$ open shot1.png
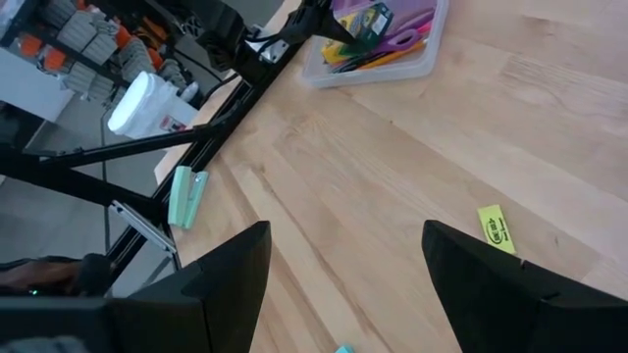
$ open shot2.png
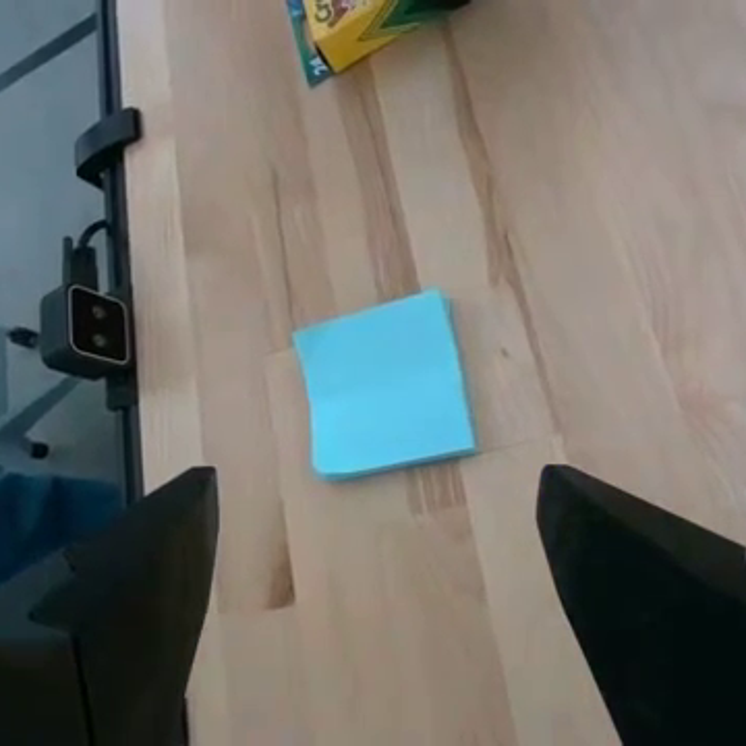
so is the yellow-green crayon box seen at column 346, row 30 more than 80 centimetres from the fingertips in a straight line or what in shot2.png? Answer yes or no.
No
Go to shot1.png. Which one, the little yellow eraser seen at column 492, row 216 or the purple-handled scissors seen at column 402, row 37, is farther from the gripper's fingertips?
purple-handled scissors
